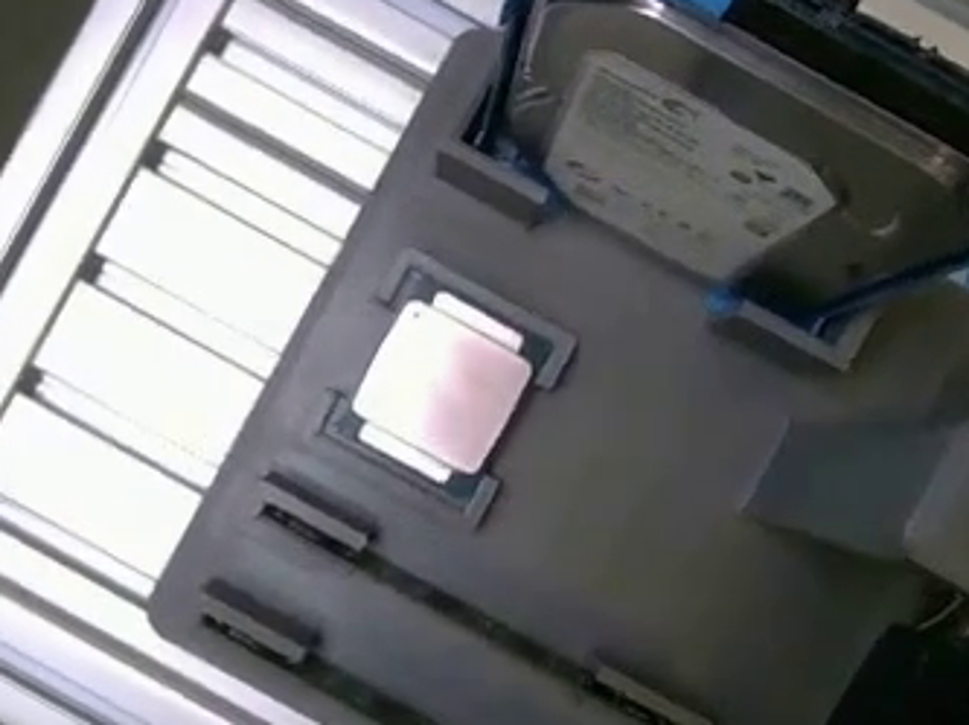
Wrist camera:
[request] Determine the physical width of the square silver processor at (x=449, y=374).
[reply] I'd put it at 4.3 cm.
